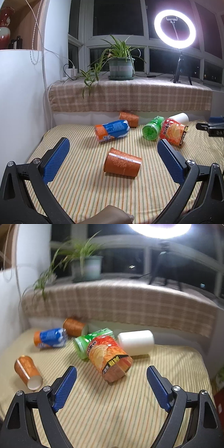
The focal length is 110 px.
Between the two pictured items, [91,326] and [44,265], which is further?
[44,265]

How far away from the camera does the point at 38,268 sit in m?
0.460

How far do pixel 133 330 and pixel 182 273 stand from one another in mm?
948

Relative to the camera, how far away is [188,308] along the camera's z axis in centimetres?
27.1

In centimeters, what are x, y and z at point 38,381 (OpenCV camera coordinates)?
(-19.0, 11.4, 20.5)

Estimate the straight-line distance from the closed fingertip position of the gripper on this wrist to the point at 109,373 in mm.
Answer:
91

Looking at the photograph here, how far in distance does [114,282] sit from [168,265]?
0.227 metres

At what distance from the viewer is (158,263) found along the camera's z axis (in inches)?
11.22

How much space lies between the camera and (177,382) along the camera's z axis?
217 millimetres

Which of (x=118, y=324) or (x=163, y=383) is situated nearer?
(x=163, y=383)

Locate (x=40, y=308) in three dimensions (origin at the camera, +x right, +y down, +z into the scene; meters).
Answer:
(-0.345, -0.138, 0.416)

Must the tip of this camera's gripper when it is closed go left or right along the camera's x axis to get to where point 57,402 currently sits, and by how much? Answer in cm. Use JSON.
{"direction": "left", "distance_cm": 4.3}

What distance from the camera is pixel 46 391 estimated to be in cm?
6.5

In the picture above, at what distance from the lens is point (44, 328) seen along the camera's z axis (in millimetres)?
487

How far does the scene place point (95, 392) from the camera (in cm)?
21.9

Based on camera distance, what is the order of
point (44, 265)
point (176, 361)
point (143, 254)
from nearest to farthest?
point (176, 361) < point (44, 265) < point (143, 254)

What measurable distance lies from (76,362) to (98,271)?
39.5 cm

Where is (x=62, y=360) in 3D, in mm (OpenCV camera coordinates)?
(-154, 75, 300)

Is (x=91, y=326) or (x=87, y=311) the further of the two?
(x=91, y=326)

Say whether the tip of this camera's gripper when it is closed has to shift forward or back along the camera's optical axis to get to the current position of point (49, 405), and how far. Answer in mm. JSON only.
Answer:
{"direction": "back", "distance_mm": 76}

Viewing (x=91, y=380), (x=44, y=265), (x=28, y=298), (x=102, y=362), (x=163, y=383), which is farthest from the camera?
(x=44, y=265)

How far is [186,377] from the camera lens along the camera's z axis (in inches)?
8.81

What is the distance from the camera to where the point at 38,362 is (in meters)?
0.286

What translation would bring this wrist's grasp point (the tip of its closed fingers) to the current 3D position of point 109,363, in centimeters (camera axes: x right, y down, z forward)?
(-0.5, 1.5, 7.6)

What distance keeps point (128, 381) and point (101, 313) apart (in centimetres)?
23.9

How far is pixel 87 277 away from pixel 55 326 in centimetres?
27.7

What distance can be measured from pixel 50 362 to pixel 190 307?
48.3 centimetres
